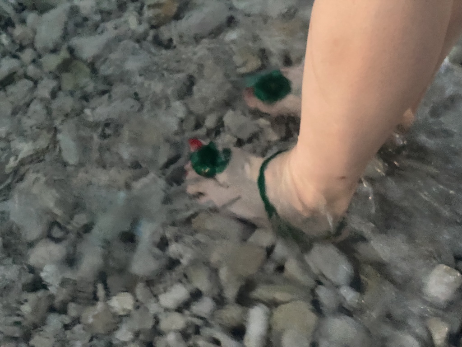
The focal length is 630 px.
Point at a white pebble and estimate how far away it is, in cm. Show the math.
Pixel: (174, 296)
Endpoints: (160, 304), (187, 289)
Span in the image = √((187 - 160)² + (304 - 289)²) = 31 px
Real span ≈ 3.9 cm
Depth = focal length × real span / span in the image = 630 × 3.9 / 31 = 79.3 cm
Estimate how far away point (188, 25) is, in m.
1.024
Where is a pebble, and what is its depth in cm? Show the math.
Pixel: (279, 293)
Endpoints: (250, 293), (310, 294)
Span in the image = √((310 - 250)² + (294 - 293)²) = 60 px
Real span ≈ 7.6 cm
Depth = focal length × real span / span in the image = 630 × 7.6 / 60 = 79.8 cm
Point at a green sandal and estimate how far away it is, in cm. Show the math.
Pixel: (219, 162)
Endpoints: (189, 141), (328, 238)
Span in the image = √((328 - 189)² + (238 - 141)²) = 169 px
Real span ≈ 23.3 cm
Depth = focal length × real span / span in the image = 630 × 23.3 / 169 = 86.9 cm
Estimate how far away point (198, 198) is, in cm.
87.2
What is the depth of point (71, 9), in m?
1.055
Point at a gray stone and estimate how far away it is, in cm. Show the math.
Pixel: (219, 227)
Endpoints: (192, 219), (244, 233)
Span in the image = √((244 - 192)² + (233 - 219)²) = 54 px
Real span ≈ 7.3 cm
Depth = focal length × real span / span in the image = 630 × 7.3 / 54 = 85.2 cm
